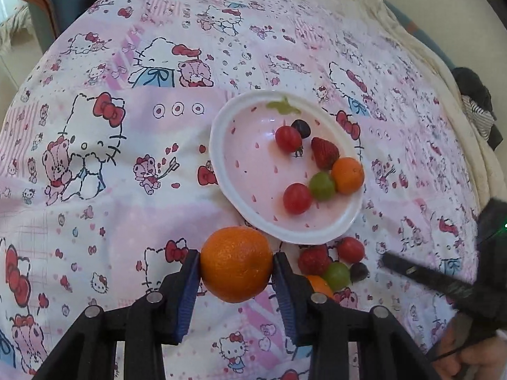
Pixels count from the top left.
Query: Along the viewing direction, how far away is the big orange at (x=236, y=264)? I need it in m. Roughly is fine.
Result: 0.10 metres.
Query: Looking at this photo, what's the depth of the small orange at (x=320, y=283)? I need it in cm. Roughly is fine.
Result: 18 centimetres.
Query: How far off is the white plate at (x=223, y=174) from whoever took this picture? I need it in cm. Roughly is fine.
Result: 20 centimetres.
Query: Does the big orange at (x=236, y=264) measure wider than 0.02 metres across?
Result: Yes.
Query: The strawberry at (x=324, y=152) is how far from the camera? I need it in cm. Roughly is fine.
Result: 24 centimetres.
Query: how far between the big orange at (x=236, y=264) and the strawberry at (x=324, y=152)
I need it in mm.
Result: 202 millimetres.
